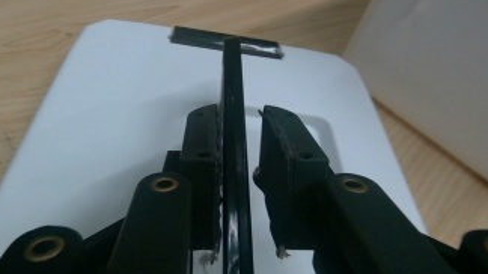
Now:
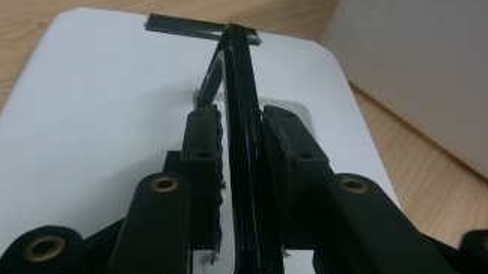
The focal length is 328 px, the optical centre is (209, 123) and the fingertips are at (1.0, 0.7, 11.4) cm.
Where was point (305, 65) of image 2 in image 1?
[327, 80]
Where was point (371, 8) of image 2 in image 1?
[397, 23]
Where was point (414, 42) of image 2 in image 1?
[440, 59]
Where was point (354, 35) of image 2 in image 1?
[378, 50]
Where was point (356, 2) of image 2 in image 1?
[381, 16]
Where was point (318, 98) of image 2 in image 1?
[341, 113]
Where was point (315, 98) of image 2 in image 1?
[338, 113]
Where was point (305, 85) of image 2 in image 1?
[327, 100]
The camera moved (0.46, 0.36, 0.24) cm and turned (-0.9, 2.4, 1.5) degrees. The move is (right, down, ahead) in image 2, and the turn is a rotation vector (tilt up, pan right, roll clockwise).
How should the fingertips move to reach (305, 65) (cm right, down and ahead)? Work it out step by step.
Match in image 1: (327, 80)
Lens distortion: small
Without the rotation = (327, 80) rotated by (0.9, -2.4, -1.5) degrees = (311, 73)
Disparity in y = 73 - 65 = 8 px, too small to triangulate
Depth by eye ≈ 20.0 cm
Right of the camera = (x - centre x) × depth / focal length = (305 - 209) × 20.0 / 328 = 5.9 cm
Down from the camera = (y - centre y) × depth / focal length = (65 - 123) × 20.0 / 328 = -3.5 cm
From the fingertips = (right, down, depth) - fingertips = (5.9, -3.5, 20.0) - (1.0, 0.7, 11.4) = (4.9, -4.2, 8.6) cm
If I closed now, would that point be between the fingertips? no
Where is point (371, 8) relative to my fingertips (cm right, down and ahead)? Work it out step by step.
Match in image 1: (397, 23)
Lens distortion: small
Without the rotation = (397, 23) rotated by (0.9, -2.4, -1.5) degrees = (377, 15)
Disparity in y = 15 - 8 = 7 px, too small to triangulate
Depth by eye ≈ 19.8 cm
Right of the camera = (x - centre x) × depth / focal length = (371 - 209) × 19.8 / 328 = 9.8 cm
Down from the camera = (y - centre y) × depth / focal length = (8 - 123) × 19.8 / 328 = -6.9 cm
From the fingertips = (right, down, depth) - fingertips = (9.8, -6.9, 19.8) - (1.0, 0.7, 11.4) = (8.8, -7.6, 8.4) cm
If I closed now, would that point be between the fingertips? no
